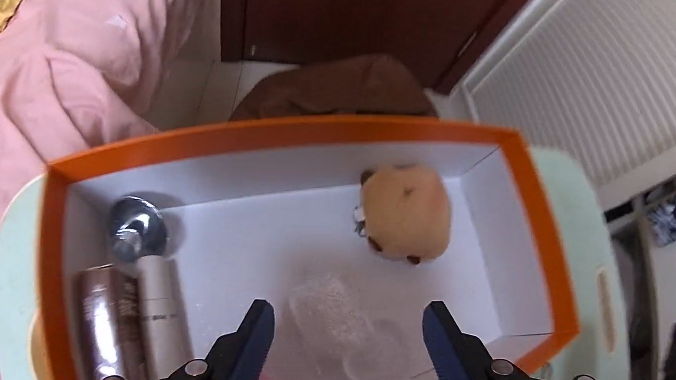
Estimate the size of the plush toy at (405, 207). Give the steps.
Physical size ≈ 5.4 cm
Edge pixels: (404, 166), (408, 260)
Apparent size = sqrt((408 - 404)^2 + (260 - 166)^2) = 94 px
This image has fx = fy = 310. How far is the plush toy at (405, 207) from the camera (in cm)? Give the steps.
Depth = focal length * physical size / apparent size = 310 * 5.4 / 94 = 17.8 cm
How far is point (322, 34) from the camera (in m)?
0.812
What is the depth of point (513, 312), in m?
0.181
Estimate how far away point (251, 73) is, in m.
0.893
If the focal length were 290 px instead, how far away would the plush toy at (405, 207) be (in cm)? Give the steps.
Depth = focal length * physical size / apparent size = 290 * 5.4 / 94 = 16.7 cm
